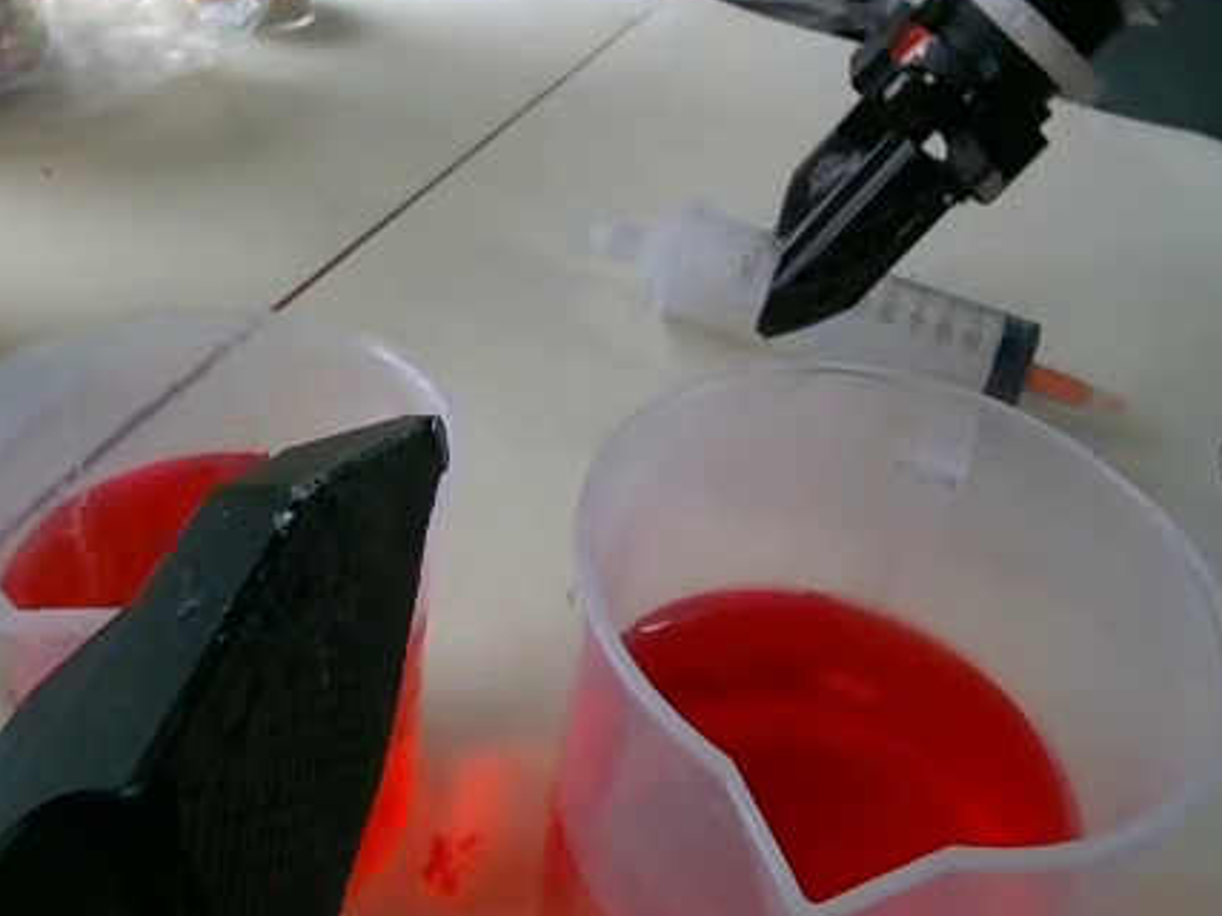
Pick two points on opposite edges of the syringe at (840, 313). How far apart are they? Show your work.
Actual size ~ 19.9 cm
Edge pixels: (596, 232), (1120, 407)
Size in the image = sqrt((1120 - 596)**2 + (407 - 232)**2) = 552 px
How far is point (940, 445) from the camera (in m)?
0.200
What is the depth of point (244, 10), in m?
0.459
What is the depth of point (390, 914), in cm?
20.3
